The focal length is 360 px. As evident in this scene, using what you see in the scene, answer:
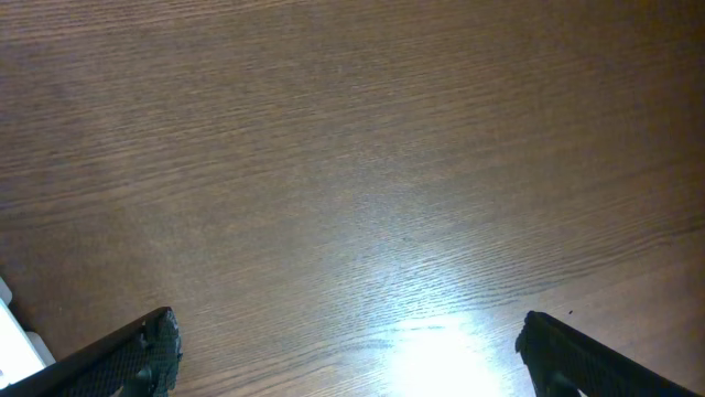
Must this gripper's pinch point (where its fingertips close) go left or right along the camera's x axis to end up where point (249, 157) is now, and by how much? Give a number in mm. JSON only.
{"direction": "left", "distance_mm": 69}

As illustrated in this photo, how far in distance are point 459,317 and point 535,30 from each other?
249mm

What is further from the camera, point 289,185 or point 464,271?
point 464,271

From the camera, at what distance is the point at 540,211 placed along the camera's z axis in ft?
1.05

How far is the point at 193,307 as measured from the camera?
257 millimetres

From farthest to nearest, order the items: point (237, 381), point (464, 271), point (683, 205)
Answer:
point (683, 205) > point (464, 271) > point (237, 381)

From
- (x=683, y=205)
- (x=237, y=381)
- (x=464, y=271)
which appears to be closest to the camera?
(x=237, y=381)

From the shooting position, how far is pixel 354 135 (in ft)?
0.86

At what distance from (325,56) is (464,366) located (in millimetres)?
295

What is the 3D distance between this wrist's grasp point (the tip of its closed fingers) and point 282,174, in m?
0.17

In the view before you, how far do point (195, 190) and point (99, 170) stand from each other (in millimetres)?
58

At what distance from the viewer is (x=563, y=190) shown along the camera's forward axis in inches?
12.66

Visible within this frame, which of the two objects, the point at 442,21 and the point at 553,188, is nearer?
the point at 442,21

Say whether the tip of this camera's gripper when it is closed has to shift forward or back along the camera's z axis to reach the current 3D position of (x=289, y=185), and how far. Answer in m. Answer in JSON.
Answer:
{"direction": "forward", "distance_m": 0.163}

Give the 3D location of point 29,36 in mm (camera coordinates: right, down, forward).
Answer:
(-184, -92, 204)

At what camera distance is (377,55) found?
25.6 centimetres

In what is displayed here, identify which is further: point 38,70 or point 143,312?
point 143,312

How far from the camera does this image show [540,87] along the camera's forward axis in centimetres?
29.6

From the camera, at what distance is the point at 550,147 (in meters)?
0.31

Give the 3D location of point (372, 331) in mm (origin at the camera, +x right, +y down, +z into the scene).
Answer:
(20, 112, 298)

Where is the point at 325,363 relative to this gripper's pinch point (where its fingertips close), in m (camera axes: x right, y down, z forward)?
(-0.019, 0.102, 0.198)

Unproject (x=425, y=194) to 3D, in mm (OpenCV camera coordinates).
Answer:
(61, -2, 287)

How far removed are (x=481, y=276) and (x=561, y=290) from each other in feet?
0.31

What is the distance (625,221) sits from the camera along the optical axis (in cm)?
34.8

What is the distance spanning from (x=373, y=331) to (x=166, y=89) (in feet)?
0.78

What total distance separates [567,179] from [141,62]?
1.143 ft

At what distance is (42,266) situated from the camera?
22.7 centimetres
